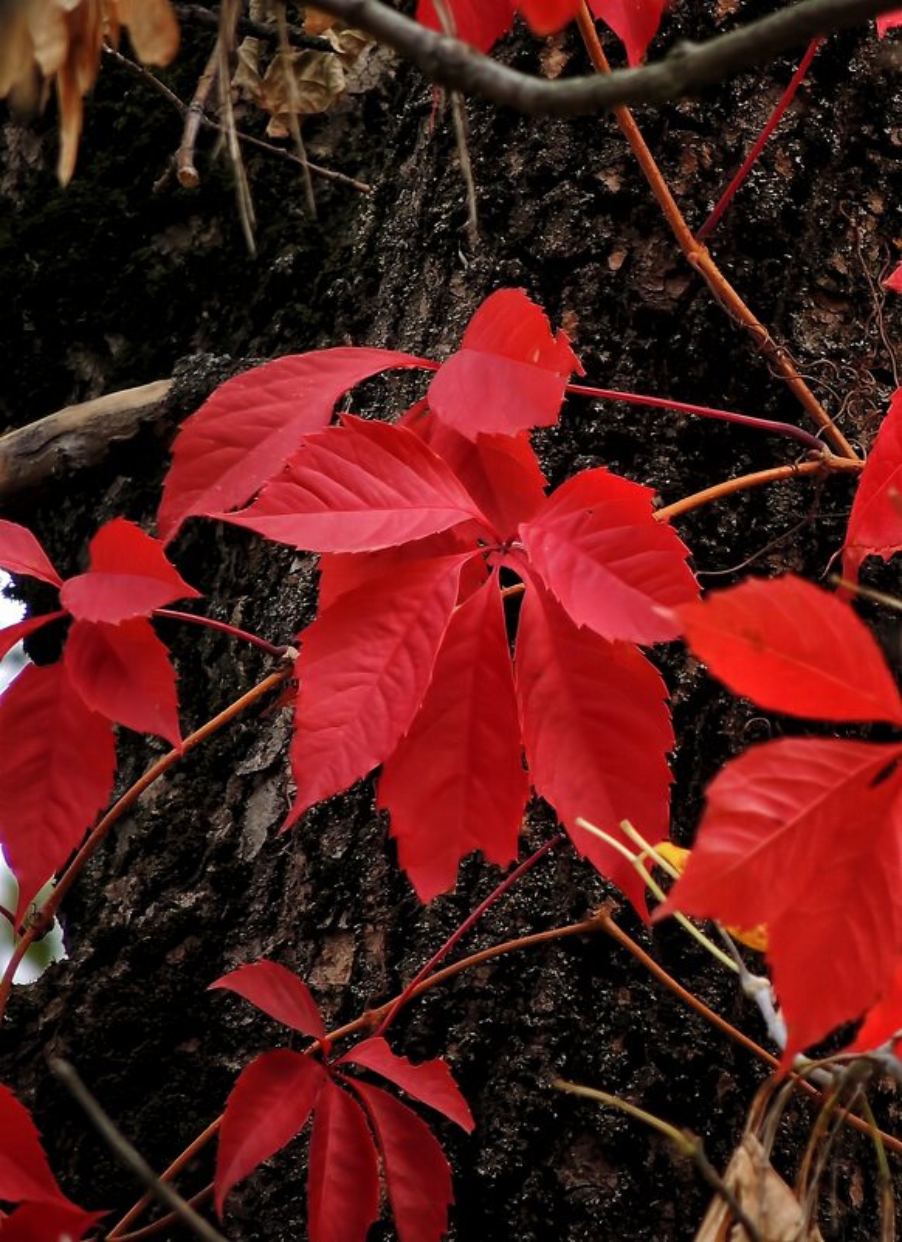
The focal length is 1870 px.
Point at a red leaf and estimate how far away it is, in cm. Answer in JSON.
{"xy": [594, 734], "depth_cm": 52.0}
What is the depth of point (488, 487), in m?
0.57
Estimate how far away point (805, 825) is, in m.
0.44
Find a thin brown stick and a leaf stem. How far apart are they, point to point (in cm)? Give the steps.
Thin brown stick: at (194, 124), depth ≈ 66.5 cm
Leaf stem: at (702, 413), depth ≈ 59.8 cm
Gap across the image ≈ 20.3 cm
Depth gap = 66.5 - 59.8 = 6.7 cm
Total distance = √(gap across the image² + depth gap²) = √(20.3² + 6.7²) = 21.4 cm
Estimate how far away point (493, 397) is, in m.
0.54
